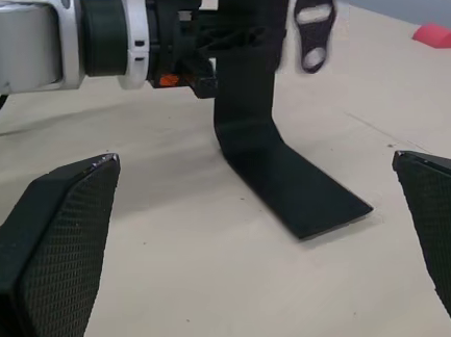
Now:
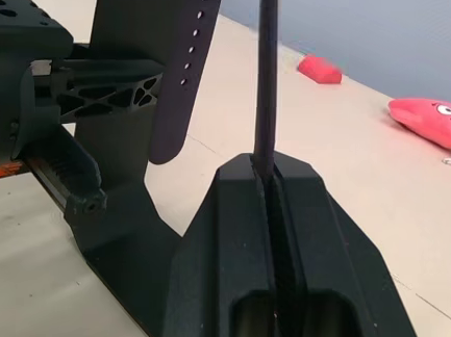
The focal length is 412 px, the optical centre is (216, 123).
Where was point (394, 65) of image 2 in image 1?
out of view
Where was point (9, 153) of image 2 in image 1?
[170, 66]
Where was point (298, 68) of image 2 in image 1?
[414, 36]
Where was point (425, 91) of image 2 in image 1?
out of view
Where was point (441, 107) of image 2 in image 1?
out of view
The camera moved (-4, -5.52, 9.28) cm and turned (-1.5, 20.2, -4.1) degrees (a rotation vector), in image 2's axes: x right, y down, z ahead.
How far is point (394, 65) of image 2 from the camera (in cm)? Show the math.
In image 1: out of view, so can't triangulate
Depth by eye ≈ 70.2 cm
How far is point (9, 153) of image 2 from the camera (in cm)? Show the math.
In image 1: (170, 66)
Lens distortion: small
Corrected for the turn = (170, 66) rotated by (1.5, -20.2, 4.1) degrees = (15, 39)
Parallax in y = 39 - 153 = -114 px
Pixels from centre = 39 - 123 = -84 px
Depth = (focal length * move down - pixels from centre * move ahead) / parallax = (412 * (-5.52) - (-84) * 9.28) / (-114) = (-2274.24 - (-779.52)) / (-114) = -1494.72 / (-114) = 13.1 cm
